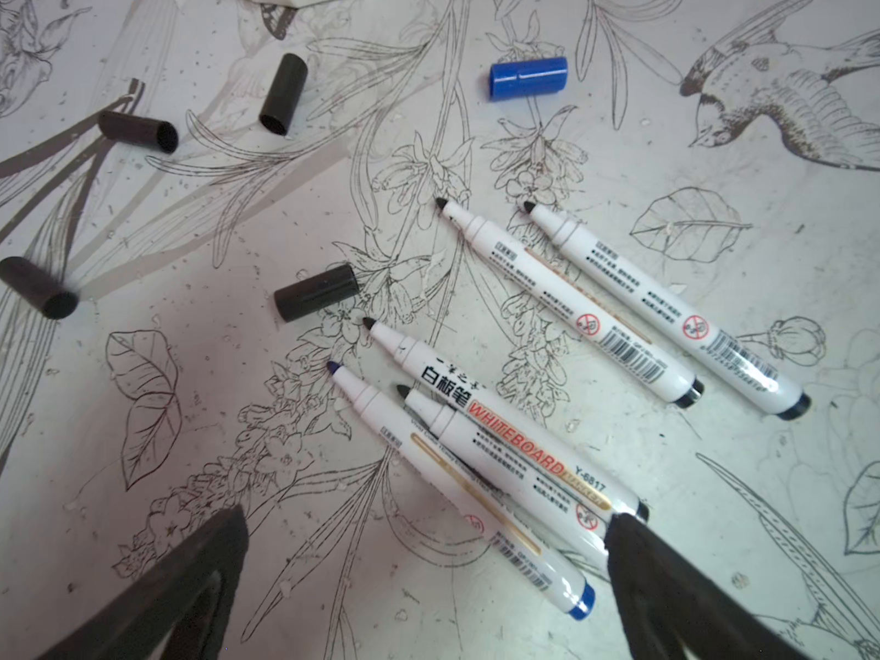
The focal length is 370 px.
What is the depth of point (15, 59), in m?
0.210
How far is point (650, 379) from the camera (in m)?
0.145
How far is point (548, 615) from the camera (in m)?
0.139
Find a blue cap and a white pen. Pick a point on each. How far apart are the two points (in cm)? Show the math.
Blue cap: at (537, 76), depth ≈ 17.1 cm
White pen: at (771, 390), depth ≈ 13.6 cm
Offset across the image ≈ 14.9 cm
Depth offset = 17.1 - 13.6 = 3.5 cm
Straight-line distance = sqrt(offset across the image^2 + depth offset^2) = sqrt(14.9^2 + 3.5^2) = 15.3 cm
